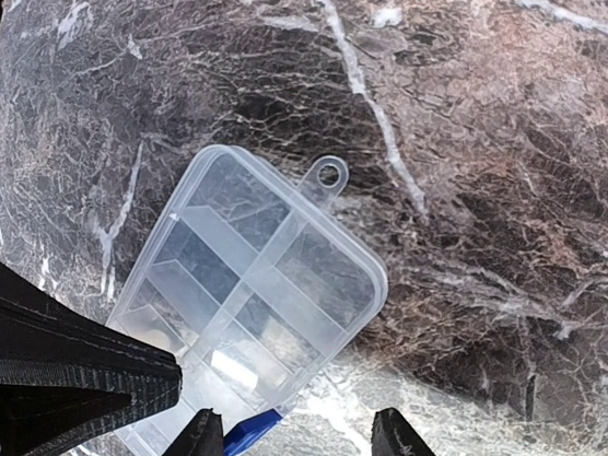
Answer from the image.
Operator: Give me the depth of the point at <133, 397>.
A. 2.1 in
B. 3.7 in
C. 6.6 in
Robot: B. 3.7 in
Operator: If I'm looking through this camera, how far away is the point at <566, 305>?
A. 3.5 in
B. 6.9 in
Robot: A. 3.5 in
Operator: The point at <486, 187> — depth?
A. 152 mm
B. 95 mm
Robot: B. 95 mm
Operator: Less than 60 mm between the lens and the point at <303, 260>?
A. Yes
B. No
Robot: B. No
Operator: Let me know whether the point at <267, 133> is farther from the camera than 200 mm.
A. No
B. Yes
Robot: A. No
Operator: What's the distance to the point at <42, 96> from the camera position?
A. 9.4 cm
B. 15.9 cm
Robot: B. 15.9 cm
